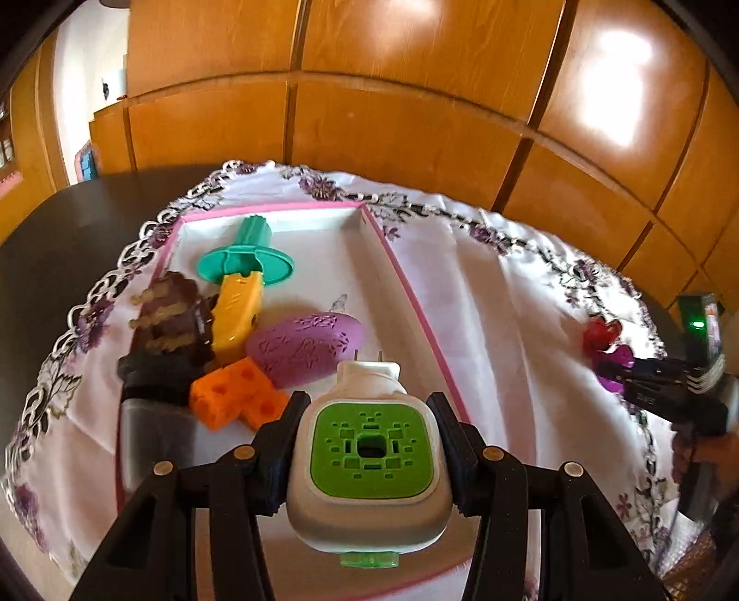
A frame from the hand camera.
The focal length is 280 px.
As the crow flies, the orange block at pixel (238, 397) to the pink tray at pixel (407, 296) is 0.128 m.
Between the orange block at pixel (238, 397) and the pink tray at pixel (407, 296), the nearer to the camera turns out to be the orange block.
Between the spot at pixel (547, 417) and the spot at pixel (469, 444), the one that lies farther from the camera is the spot at pixel (547, 417).
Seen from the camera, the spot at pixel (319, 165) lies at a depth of 0.424 m.
